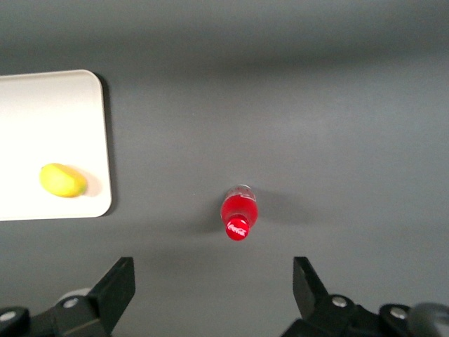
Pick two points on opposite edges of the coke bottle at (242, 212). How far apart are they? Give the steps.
True size ≈ 4.7 cm
Edges: (221, 212), (257, 212)
Apparent size = 257 - 221 = 36 px
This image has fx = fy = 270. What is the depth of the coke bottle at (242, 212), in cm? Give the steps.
Depth = focal length × true size / apparent size = 270 × 4.7 / 36 = 35.2 cm
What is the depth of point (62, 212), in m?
0.496
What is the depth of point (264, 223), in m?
0.480
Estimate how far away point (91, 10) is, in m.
0.470
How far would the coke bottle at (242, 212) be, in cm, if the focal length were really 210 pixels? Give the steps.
Depth = focal length × true size / apparent size = 210 × 4.7 / 36 = 27.4 cm
